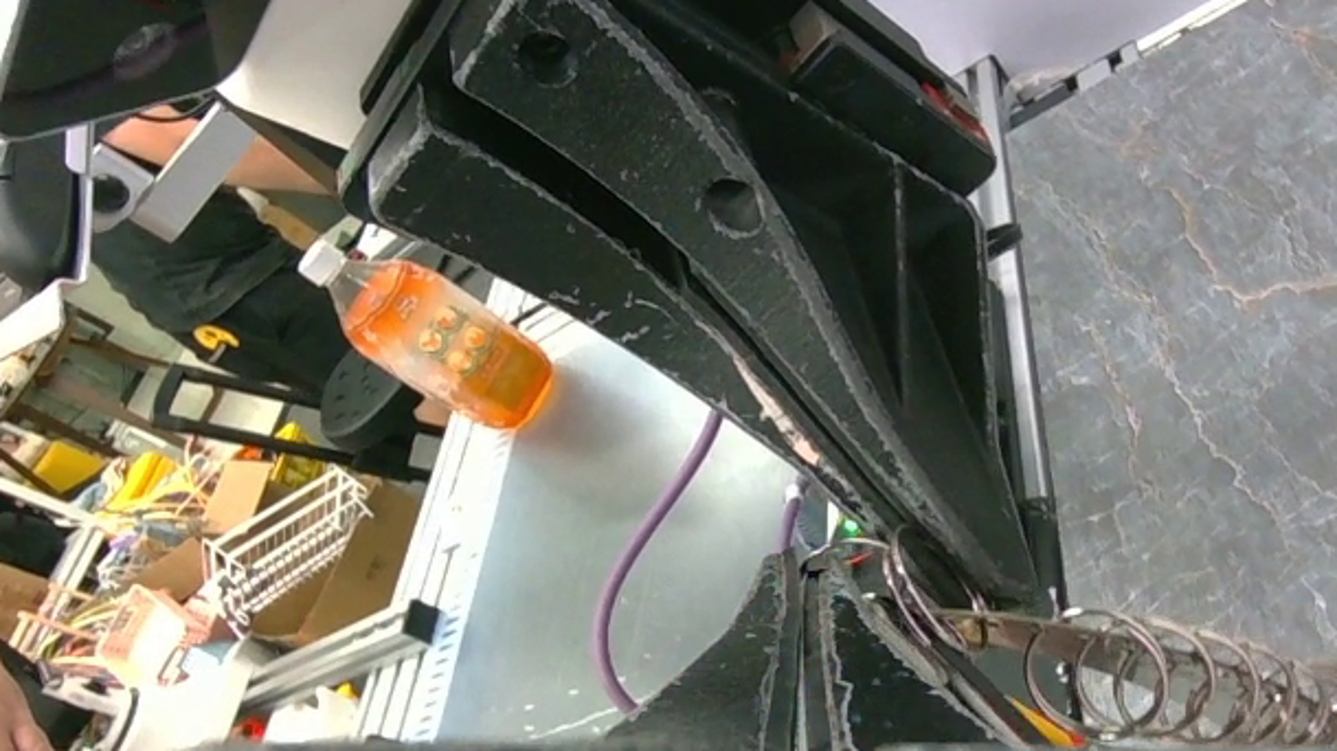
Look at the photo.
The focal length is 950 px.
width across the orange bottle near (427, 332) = 0.084m
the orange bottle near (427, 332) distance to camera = 0.724m
